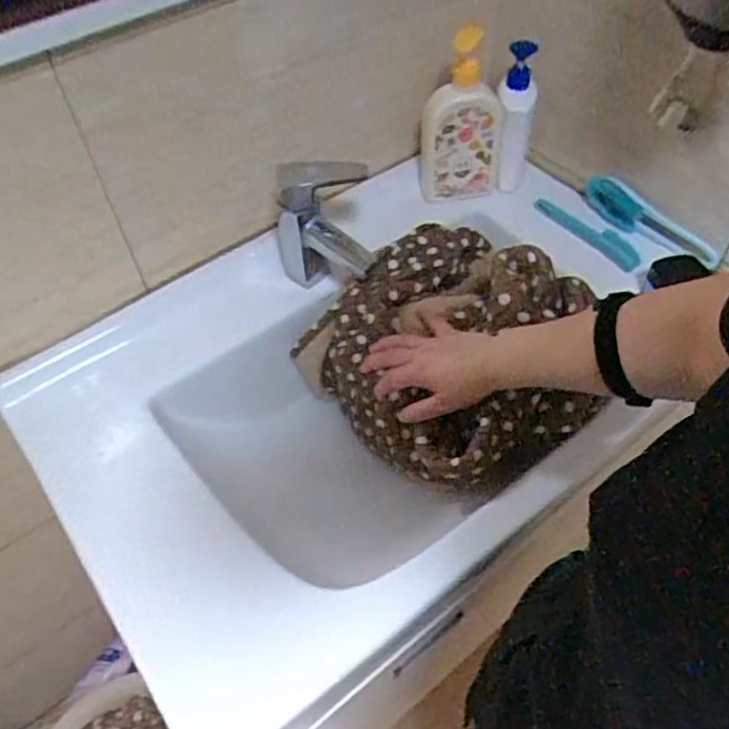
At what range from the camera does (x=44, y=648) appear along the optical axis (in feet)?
3.892

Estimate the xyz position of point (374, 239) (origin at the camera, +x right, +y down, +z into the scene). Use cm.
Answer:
(1.5, -19.3, 101.3)

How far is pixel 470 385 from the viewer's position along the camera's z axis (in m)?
0.655

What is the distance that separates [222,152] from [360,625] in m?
0.566

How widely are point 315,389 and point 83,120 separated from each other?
440mm

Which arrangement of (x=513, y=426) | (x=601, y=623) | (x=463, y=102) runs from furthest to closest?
1. (x=463, y=102)
2. (x=513, y=426)
3. (x=601, y=623)

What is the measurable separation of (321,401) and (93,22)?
535 millimetres

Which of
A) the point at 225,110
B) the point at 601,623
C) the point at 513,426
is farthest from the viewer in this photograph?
the point at 225,110

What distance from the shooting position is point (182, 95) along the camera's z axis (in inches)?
28.67

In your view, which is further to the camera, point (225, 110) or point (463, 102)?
point (463, 102)

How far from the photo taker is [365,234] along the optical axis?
0.992 meters

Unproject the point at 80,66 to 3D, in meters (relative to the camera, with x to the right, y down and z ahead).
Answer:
(-0.272, -0.286, 0.631)

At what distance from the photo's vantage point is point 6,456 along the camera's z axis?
2.832ft

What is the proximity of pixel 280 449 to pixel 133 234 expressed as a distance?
35.9 cm

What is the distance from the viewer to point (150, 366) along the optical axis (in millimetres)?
804

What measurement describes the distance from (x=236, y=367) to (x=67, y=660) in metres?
0.793

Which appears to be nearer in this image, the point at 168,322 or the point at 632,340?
the point at 632,340

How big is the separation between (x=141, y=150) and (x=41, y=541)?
2.091ft

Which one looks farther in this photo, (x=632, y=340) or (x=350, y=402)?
(x=350, y=402)

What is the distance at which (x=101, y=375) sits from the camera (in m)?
0.795

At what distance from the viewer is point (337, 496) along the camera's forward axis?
1015mm

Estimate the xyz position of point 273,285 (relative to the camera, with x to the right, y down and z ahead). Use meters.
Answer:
(-0.120, -0.104, 0.868)

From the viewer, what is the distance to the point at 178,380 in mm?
808
